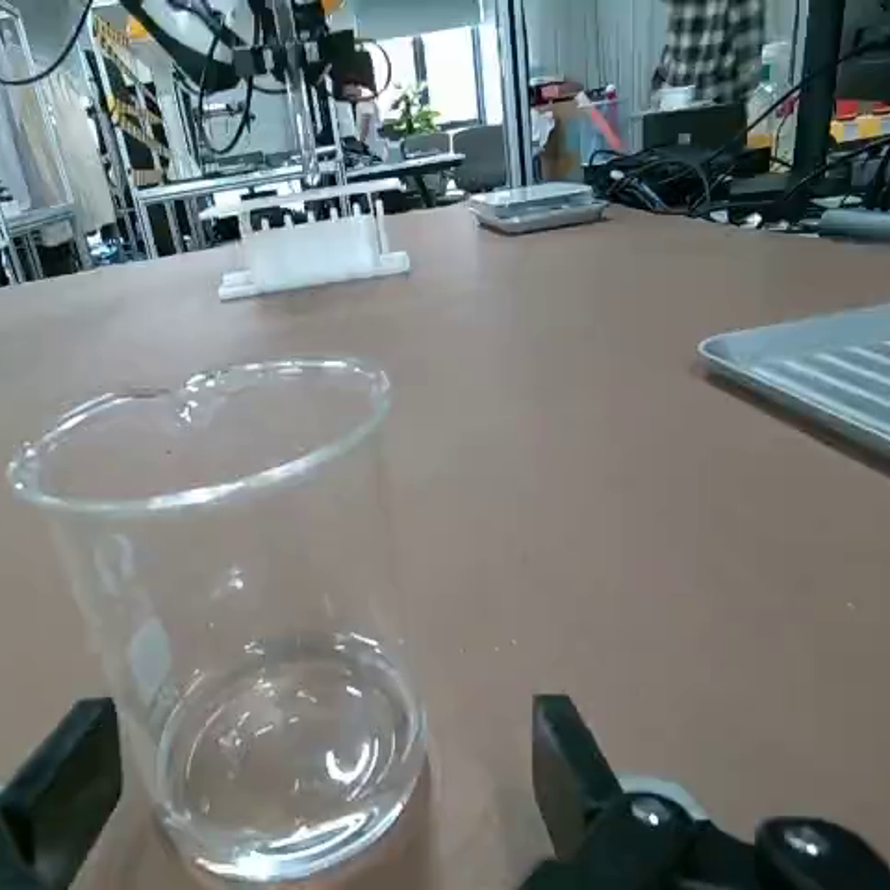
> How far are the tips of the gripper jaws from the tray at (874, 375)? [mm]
Roughly 335 millimetres.
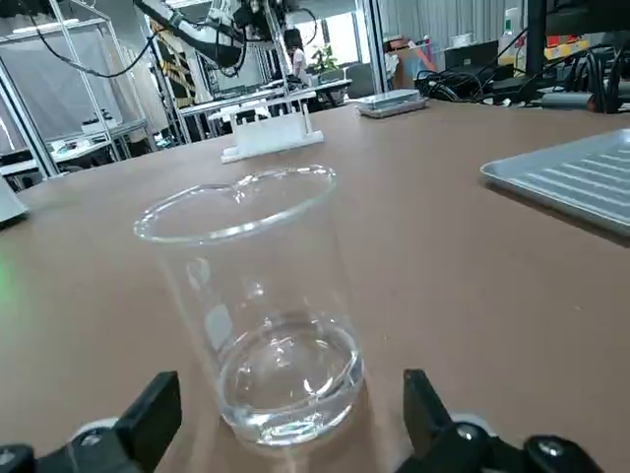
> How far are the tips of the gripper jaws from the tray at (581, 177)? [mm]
Roughly 324 millimetres.
